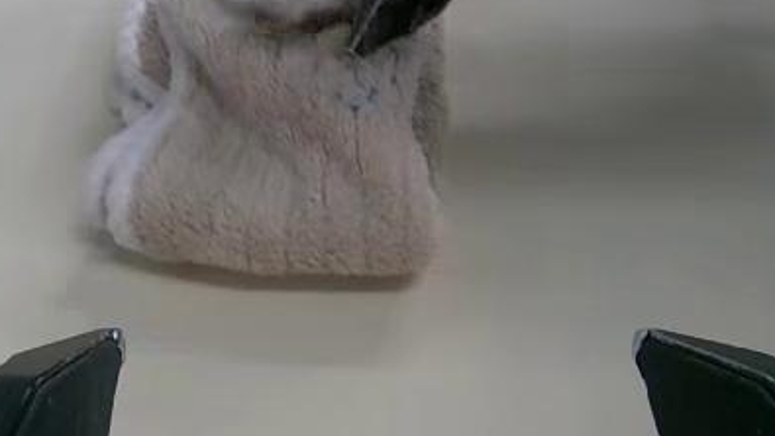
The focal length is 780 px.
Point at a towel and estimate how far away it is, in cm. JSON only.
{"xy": [279, 140], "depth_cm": 22.9}
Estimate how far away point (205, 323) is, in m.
0.230
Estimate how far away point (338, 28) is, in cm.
22.9
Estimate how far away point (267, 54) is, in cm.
23.0
